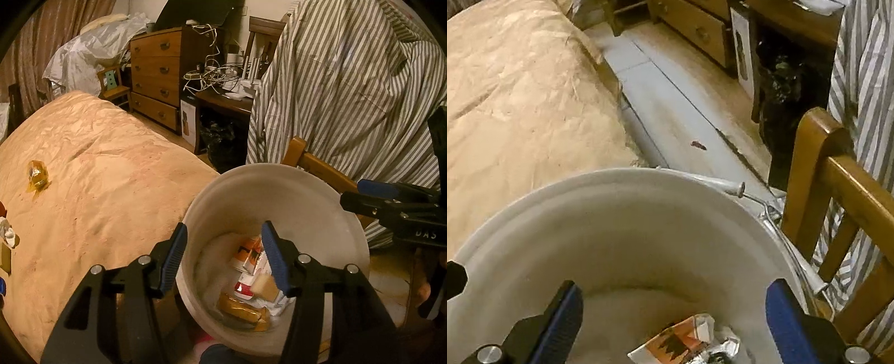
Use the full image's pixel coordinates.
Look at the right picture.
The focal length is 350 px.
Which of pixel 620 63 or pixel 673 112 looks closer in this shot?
pixel 673 112

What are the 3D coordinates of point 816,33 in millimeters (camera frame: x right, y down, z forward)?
(300, -310, 625)

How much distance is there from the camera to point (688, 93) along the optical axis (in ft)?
4.29

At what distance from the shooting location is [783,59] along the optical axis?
852 millimetres

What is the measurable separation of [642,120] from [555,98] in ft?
2.84

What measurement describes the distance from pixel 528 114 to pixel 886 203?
38.4 centimetres

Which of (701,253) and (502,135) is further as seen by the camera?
(502,135)

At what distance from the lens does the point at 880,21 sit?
45.1 cm

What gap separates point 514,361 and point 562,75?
1.411 ft

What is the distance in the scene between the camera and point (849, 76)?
1.831ft

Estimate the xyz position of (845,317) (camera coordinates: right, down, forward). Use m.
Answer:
(0.174, 0.133, 0.292)

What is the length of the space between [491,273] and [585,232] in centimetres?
8.4

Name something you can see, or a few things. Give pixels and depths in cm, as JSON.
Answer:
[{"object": "tan bedspread", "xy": [494, 104], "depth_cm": 43.3}, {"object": "white bucket", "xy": [619, 216], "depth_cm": 26.8}]

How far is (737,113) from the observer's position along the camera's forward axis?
3.846ft

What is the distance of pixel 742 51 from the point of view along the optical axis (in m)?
1.13

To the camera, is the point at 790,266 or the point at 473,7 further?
the point at 473,7

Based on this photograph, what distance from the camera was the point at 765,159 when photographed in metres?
1.01

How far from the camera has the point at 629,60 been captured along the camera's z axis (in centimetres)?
157.8
